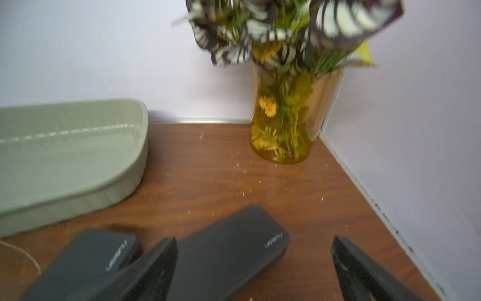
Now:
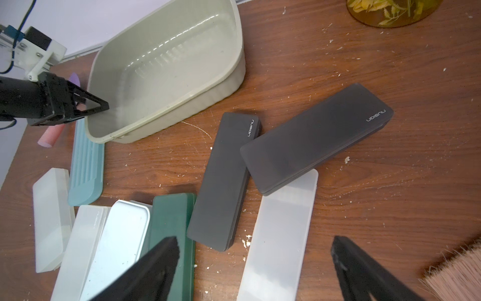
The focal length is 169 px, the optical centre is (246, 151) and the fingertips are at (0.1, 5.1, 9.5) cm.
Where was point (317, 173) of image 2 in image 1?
out of view
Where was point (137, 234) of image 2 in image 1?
out of view
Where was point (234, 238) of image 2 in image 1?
out of view
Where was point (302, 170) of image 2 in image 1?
out of view
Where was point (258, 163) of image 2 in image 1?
out of view
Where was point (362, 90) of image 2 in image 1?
[262, 212]
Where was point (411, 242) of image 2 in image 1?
out of view
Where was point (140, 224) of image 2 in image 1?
out of view
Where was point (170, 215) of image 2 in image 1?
out of view
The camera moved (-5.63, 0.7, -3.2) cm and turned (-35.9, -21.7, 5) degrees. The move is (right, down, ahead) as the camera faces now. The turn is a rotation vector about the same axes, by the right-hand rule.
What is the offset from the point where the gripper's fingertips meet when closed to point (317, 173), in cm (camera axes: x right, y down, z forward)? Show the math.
Match in image 1: out of view, so can't triangulate
Estimated depth: about 22.5 cm
Right of the camera = (x - centre x) * depth / focal length = (317 - 246) * 22.5 / 169 = 9.5 cm
Down from the camera = (y - centre y) * depth / focal length = (173 - 151) * 22.5 / 169 = 2.9 cm
From the fingertips = (right, down, depth) - fingertips = (9.5, 2.9, 22.5) - (0.1, 5.1, 9.5) = (9.4, -2.2, 13.0) cm
Is that point where the fingertips would close? no
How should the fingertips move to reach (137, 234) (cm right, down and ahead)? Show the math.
Match in image 1: out of view, so can't triangulate
Estimated depth: about 27.4 cm
Right of the camera: about -17.7 cm
Down from the camera: about 12.6 cm
From the fingertips = (right, down, depth) - fingertips = (-17.7, 12.6, 27.4) - (0.1, 5.1, 9.5) = (-17.8, 7.5, 17.9) cm
Is that point where the fingertips would close? no
